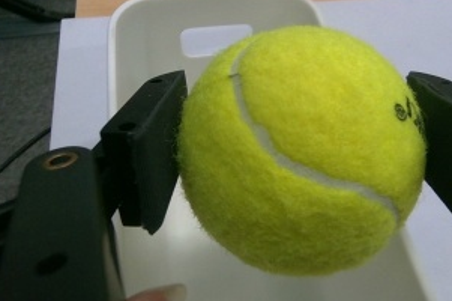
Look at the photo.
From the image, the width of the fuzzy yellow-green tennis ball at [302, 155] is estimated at 5.4 centimeters.
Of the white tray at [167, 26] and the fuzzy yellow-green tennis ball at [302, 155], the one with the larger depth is the white tray.
